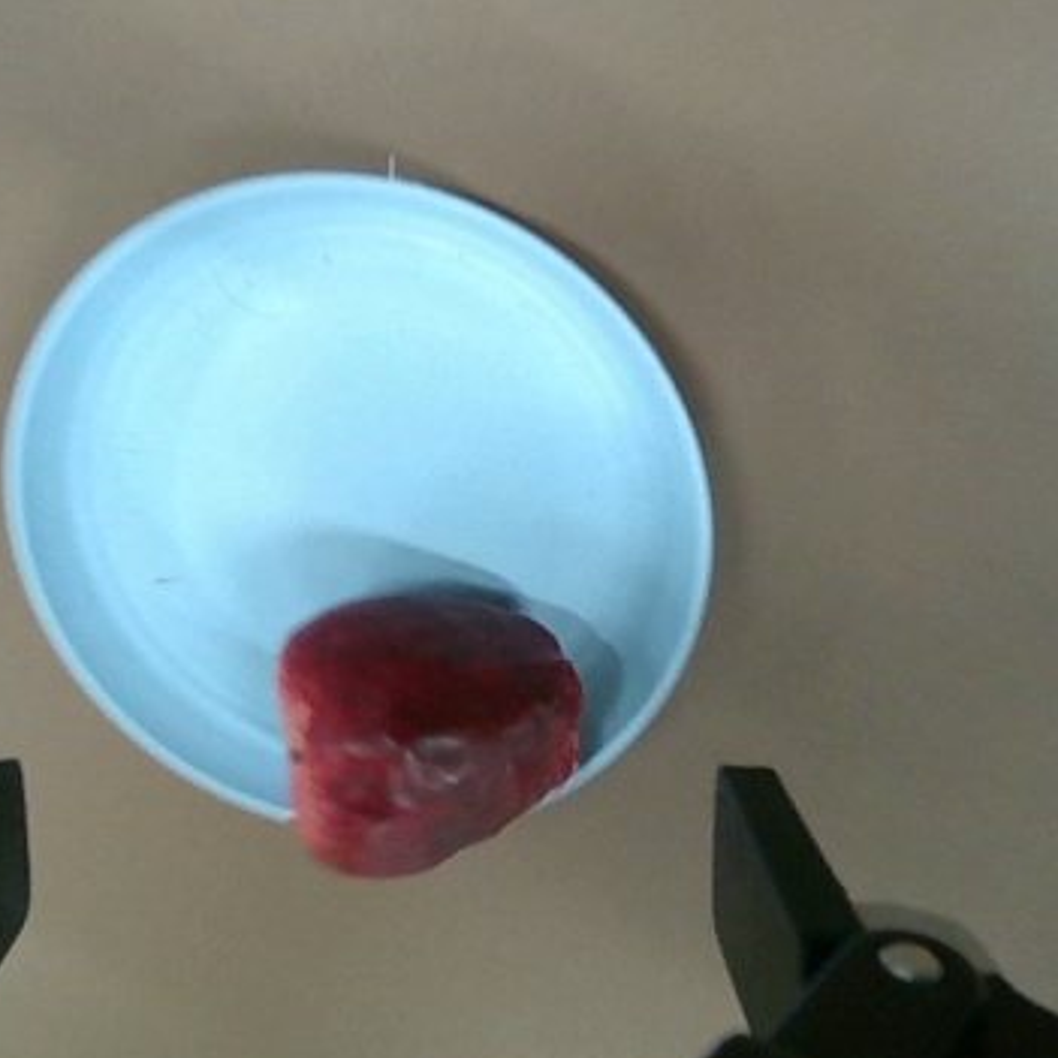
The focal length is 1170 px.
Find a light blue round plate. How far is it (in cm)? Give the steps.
Location: (318, 393)
Edges: (10, 520), (701, 460)
Size in the image = √((701 − 10)² + (520 − 460)²) = 694 px
Actual size ≈ 19.2 cm
Depth = focal length × actual size ÷ size in the image = 1170 × 19.2 ÷ 694 = 32.4 cm
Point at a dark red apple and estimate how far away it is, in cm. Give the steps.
Location: (429, 709)
Edges: (290, 749), (580, 712)
Size in the image = √((580 − 290)² + (749 − 712)²) = 292 px
Actual size ≈ 7.7 cm
Depth = focal length × actual size ÷ size in the image = 1170 × 7.7 ÷ 292 = 30.9 cm
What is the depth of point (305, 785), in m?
0.299
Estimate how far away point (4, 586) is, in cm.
36.9
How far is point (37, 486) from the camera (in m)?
0.332
